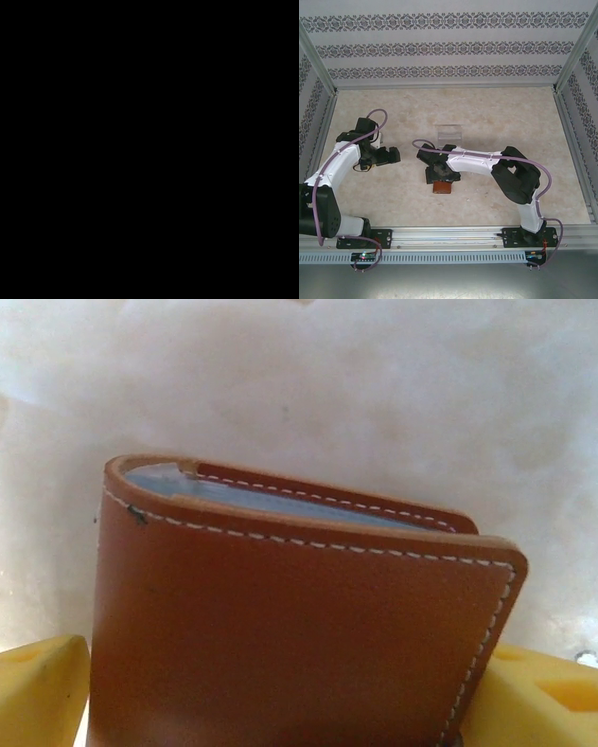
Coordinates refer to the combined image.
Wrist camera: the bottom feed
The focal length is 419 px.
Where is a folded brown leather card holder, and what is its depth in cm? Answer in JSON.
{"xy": [293, 588], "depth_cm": 6.2}
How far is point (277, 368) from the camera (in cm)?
8.2
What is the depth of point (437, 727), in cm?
7.4
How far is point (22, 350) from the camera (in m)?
0.083
